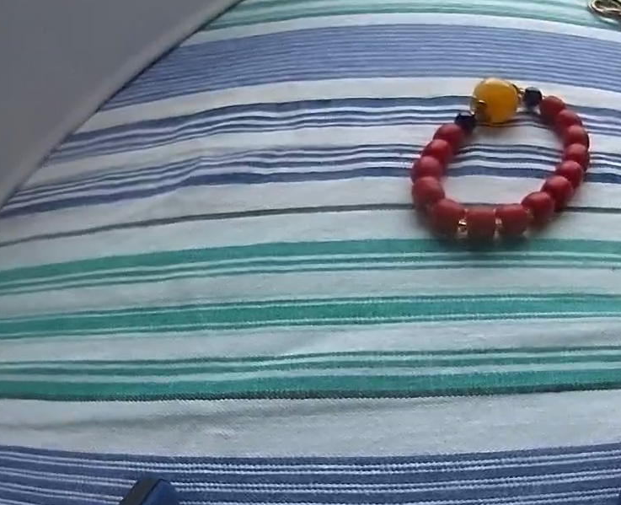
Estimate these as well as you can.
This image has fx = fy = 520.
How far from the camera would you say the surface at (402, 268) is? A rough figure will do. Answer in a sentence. Along the camera's viewing axis, the surface at (402, 268) is 141 mm out.
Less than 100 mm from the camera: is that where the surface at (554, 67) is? no
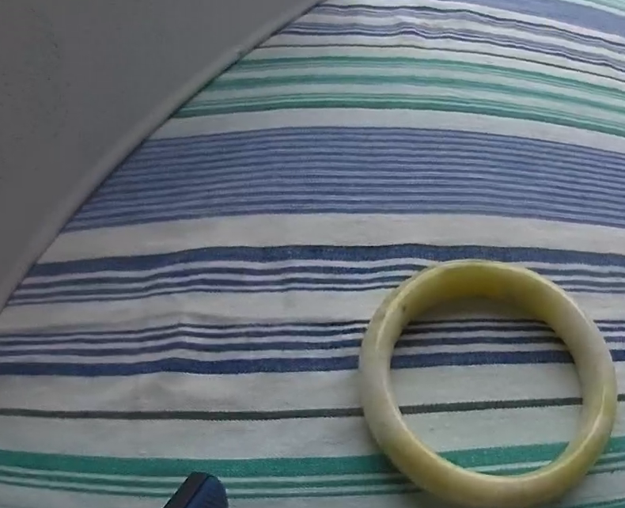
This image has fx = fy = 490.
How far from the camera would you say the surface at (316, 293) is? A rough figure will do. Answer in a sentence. Along the camera's viewing axis, the surface at (316, 293) is 156 mm out.
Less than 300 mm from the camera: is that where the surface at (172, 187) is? yes
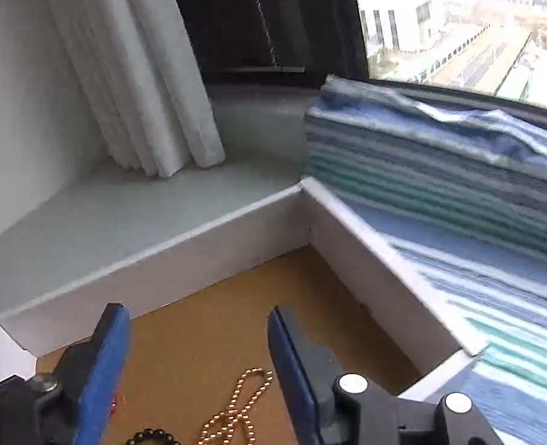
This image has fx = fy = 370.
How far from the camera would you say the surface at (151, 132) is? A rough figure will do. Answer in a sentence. Along the camera's viewing axis, the surface at (151, 132) is 765 mm out.
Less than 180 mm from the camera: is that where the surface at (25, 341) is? no
